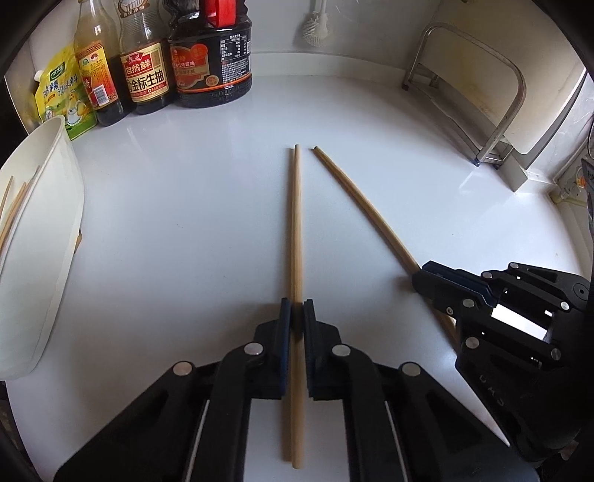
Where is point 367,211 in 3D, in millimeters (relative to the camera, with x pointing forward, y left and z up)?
(168, -55, 28)

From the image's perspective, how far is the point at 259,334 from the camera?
0.300ft

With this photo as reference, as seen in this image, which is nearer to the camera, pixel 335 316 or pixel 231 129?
pixel 335 316

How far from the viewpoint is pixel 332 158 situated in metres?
0.193

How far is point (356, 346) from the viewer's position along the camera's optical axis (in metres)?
0.123

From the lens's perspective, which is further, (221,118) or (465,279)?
(221,118)

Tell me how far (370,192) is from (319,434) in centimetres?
18.0

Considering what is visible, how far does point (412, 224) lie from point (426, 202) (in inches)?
1.46

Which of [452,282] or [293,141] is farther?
[293,141]

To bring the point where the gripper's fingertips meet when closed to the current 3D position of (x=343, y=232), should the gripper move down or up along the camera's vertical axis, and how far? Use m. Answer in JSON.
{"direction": "up", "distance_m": 0.046}

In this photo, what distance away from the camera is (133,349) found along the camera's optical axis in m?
0.106

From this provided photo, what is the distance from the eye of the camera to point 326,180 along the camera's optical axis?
0.179 metres

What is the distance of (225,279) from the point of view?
13.4 centimetres

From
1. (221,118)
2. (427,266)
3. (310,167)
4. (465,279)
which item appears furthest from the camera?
(221,118)

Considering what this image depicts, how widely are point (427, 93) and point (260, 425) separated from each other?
0.481 meters

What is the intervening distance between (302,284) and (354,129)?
0.185m

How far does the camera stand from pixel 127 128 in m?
0.204

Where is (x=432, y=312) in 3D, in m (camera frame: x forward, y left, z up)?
(0.136, -0.096, -0.046)

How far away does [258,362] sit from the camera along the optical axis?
0.074 meters

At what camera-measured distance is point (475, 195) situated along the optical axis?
203 millimetres

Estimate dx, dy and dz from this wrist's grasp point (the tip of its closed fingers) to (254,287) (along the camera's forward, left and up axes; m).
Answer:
(0.004, 0.025, 0.011)

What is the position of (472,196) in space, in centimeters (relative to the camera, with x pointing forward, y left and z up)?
(20.1, -20.3, 6.0)

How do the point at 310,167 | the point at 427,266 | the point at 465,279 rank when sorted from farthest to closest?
the point at 310,167 → the point at 427,266 → the point at 465,279

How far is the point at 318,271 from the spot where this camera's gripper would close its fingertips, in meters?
0.027

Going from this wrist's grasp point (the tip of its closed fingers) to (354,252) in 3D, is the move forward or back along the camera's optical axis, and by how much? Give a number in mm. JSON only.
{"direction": "forward", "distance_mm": 21}

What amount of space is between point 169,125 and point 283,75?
198 mm

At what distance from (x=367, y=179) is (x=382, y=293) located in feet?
0.329
